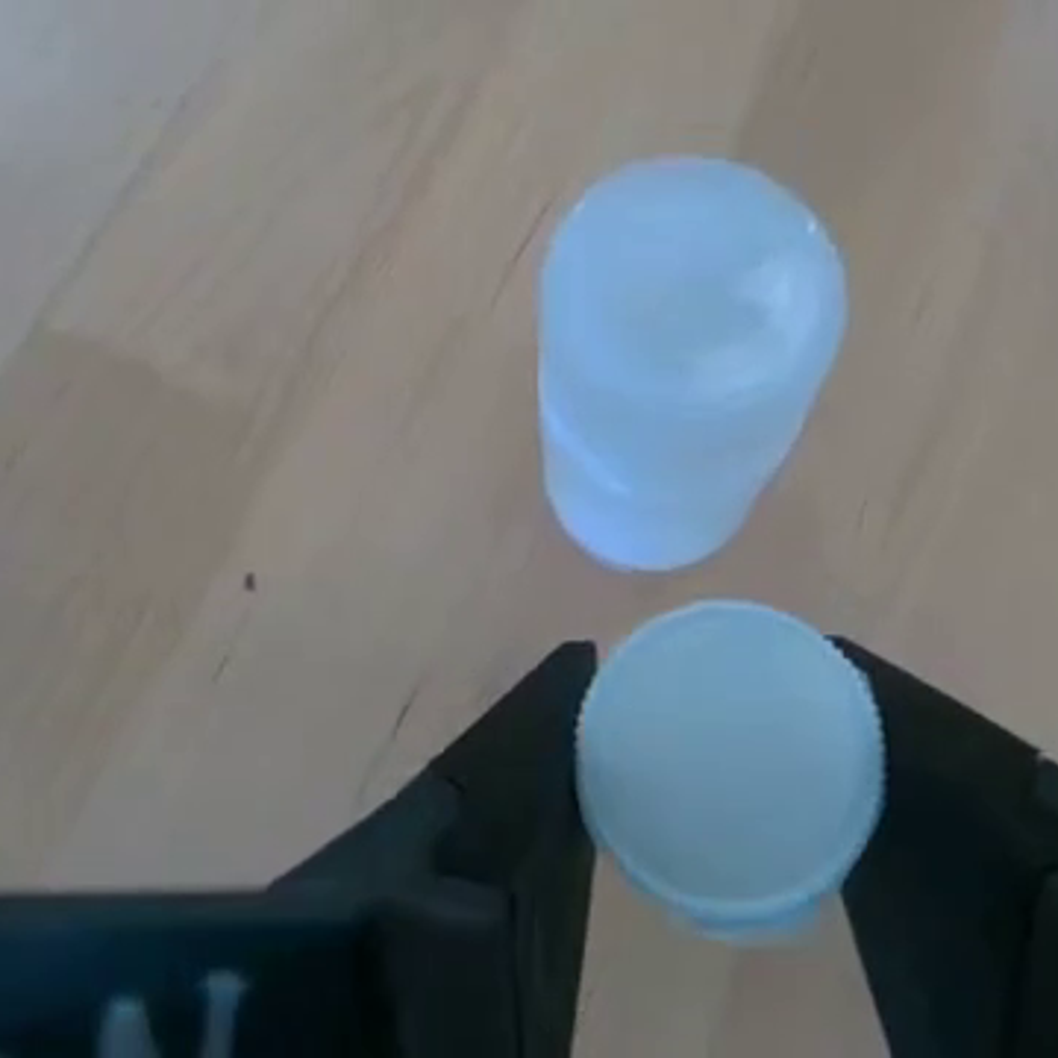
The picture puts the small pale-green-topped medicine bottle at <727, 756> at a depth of 8 cm.
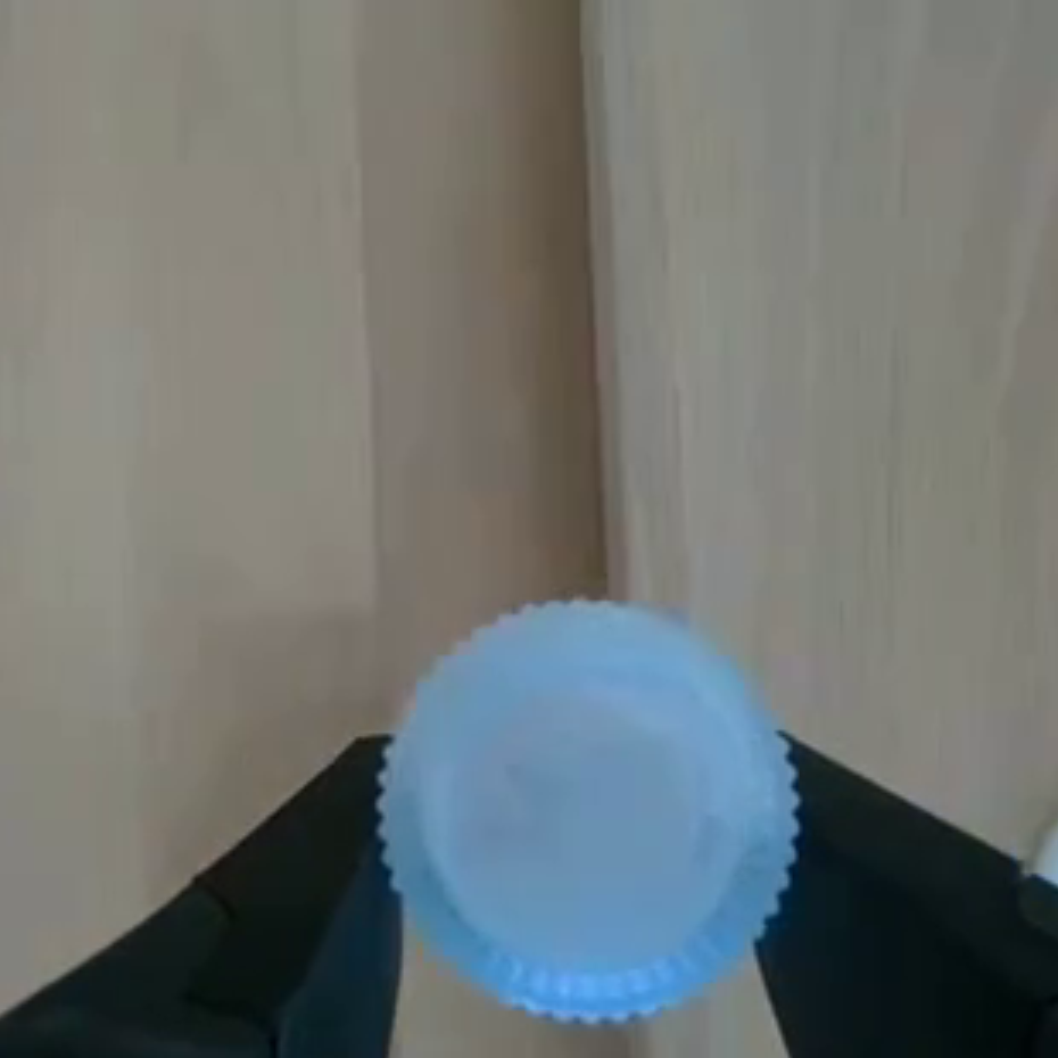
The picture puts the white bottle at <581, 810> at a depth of 8 cm.
